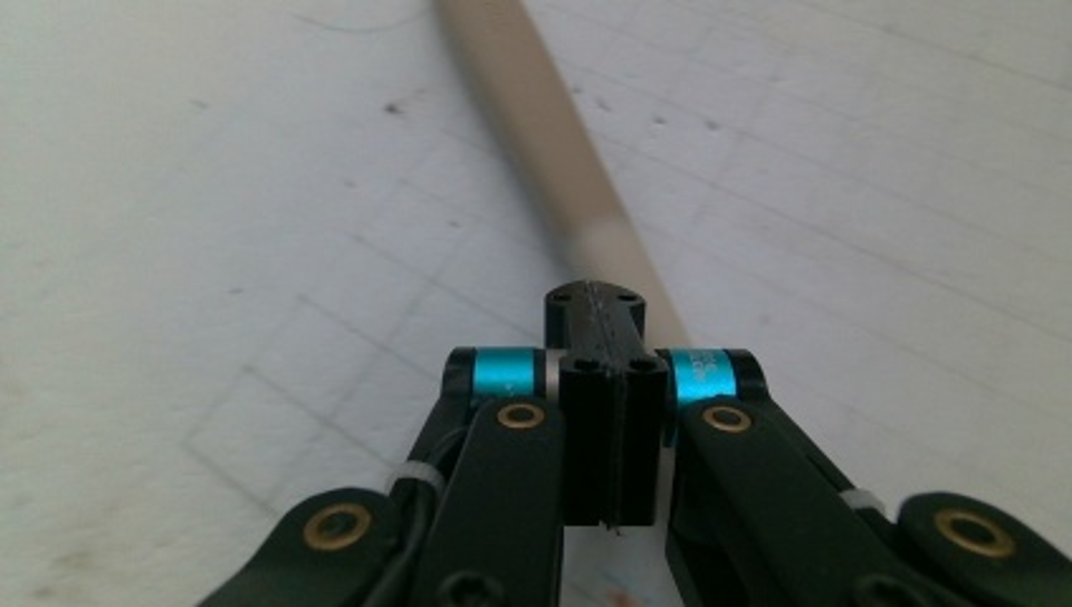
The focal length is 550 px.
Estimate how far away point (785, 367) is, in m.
0.121
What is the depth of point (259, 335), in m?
0.127
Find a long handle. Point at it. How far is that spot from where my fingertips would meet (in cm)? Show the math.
Where the fingertips would meet: pixel (582, 339), depth ≈ 11.4 cm
Long handle: pixel (514, 77), depth ≈ 15.6 cm
Ahead = object depth - fingertip depth = 15.6 - 11.4 = 4.2 cm
Right of the fingertips ≈ -1.6 cm
Down from the fingertips ≈ -7.2 cm
Total distance = sqrt(ahead^2 + right^2 + down^2) = sqrt(4.2^2 + (-1.6)^2 + (-7.2)^2) = 8.5 cm
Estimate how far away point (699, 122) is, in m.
0.151
